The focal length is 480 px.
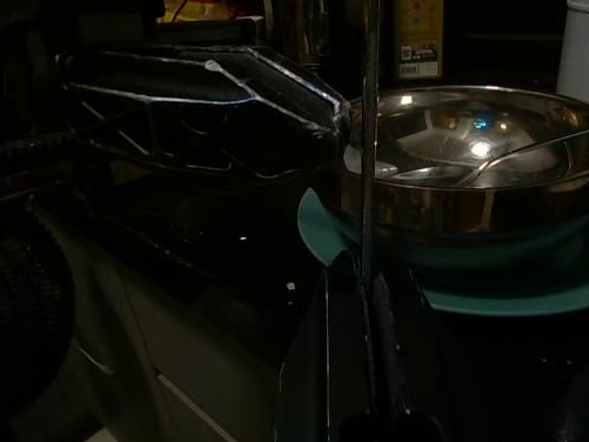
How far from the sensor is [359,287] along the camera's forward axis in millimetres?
85

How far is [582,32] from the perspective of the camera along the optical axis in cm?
40.2

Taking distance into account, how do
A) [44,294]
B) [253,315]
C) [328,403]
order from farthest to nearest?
[44,294], [253,315], [328,403]

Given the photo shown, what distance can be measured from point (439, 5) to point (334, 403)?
0.62 metres

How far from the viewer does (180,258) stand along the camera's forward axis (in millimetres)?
313

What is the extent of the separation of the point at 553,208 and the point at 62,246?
55.7cm

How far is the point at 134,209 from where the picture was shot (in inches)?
15.41

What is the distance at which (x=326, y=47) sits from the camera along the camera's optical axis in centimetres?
56.2

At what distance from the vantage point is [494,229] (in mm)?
182

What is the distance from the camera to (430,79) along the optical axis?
24.08 inches

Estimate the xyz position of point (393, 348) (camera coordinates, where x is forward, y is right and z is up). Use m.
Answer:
(0.073, 0.015, -0.019)

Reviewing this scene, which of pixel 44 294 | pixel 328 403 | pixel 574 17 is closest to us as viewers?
pixel 328 403

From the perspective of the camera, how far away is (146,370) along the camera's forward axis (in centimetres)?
58.1

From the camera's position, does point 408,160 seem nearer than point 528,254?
No

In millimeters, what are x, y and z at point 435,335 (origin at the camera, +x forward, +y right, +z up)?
(75, 22, -18)

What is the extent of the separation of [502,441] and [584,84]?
368 mm

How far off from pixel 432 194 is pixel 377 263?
0.10m

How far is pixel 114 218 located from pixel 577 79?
1.407 ft

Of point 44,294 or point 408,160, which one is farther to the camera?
point 44,294

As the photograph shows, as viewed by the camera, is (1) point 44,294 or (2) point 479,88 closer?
(2) point 479,88

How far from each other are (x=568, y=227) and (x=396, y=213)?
0.07 meters

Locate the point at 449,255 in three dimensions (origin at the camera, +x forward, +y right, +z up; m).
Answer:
(0.200, 0.067, -0.014)

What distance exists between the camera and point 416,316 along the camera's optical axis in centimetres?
7.8
